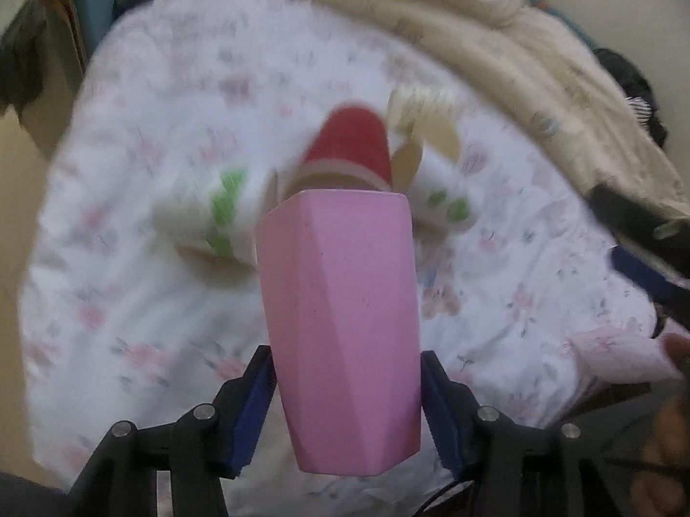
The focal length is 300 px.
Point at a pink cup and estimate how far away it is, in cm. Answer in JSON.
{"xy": [337, 269], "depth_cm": 8.9}
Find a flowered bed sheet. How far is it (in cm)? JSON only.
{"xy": [231, 72], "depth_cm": 29.7}
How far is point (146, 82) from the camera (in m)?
0.257
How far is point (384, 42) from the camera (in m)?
0.407
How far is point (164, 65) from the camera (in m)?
0.282
